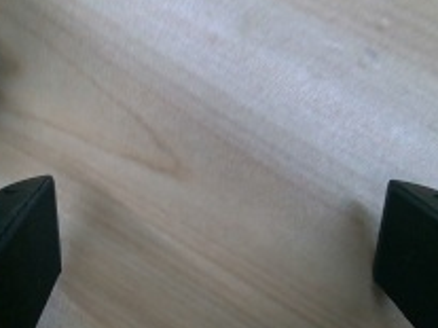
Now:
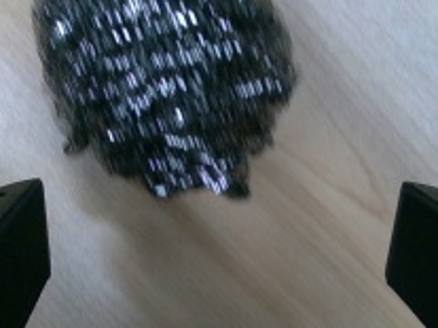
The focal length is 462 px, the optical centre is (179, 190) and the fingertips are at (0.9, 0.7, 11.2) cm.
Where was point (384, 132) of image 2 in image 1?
[155, 85]
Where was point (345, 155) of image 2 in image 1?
[119, 117]
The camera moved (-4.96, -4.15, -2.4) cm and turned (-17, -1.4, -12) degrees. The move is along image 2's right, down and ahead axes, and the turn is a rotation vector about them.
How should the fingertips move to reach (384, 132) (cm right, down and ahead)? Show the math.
In image 1: (155, 85)
Lens distortion: small
Corrected for the turn = (155, 85) rotated by (17, 1.4, 12) degrees = (205, -75)
Shift in y = -75 - 132 = -207 px
Pixels from centre = -75 - 190 = -265 px
Depth = (focal length * move down - pixels from centre * move ahead) / shift = (462 * (-4.15) - (-265) * (-2.4)) / (-207) = (-1917.3 - 636) / (-207) = -2553.3 / (-207) = 12.3 cm
Right of the camera = (x - centre x) * depth / focal length = (384 - 179) * 12.3 / 462 = 5.5 cm
Down from the camera = (y - centre y) * depth / focal length = (132 - 190) * 12.3 / 462 = -1.5 cm
From the fingertips = (right, down, depth) - fingertips = (5.5, -1.5, 12.3) - (0.9, 0.7, 11.2) = (4.6, -2.2, 1.1) cm
Would the fingertips close on that exact spot? no
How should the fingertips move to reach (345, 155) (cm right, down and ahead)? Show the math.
In image 1: (119, 117)
Lens distortion: small
Corrected for the turn = (119, 117) rotated by (17, 1.4, 12) degrees = (158, -45)
Shift in y = -45 - 155 = -200 px
Pixels from centre = -45 - 190 = -235 px
Depth = (focal length * move down - pixels from centre * move ahead) / shift = (462 * (-4.15) - (-235) * (-2.4)) / (-200) = (-1917.3 - 564) / (-200) = -2481.3 / (-200) = 12.4 cm
Right of the camera = (x - centre x) * depth / focal length = (345 - 179) * 12.4 / 462 = 4.5 cm
Down from the camera = (y - centre y) * depth / focal length = (155 - 190) * 12.4 / 462 = -0.9 cm
From the fingertips = (right, down, depth) - fingertips = (4.5, -0.9, 12.4) - (0.9, 0.7, 11.2) = (3.6, -1.6, 1.2) cm
Would the fingertips close on that exact spot? no
